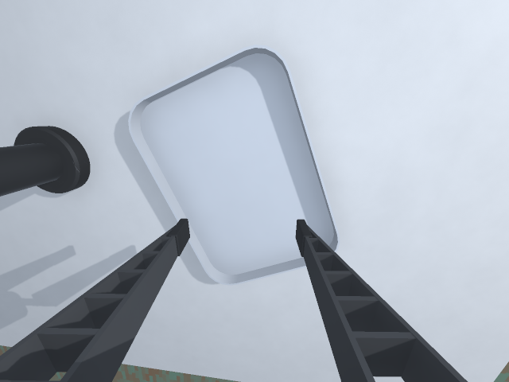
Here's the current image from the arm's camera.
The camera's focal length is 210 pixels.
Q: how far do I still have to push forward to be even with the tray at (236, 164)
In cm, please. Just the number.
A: 13.7
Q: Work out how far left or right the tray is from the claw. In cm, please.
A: 1.7 left
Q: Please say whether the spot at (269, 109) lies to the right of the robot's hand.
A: Yes
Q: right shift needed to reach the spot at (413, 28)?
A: Yes
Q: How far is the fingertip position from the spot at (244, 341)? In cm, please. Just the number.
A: 34.5
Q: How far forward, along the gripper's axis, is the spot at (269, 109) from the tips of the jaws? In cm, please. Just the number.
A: 13.5
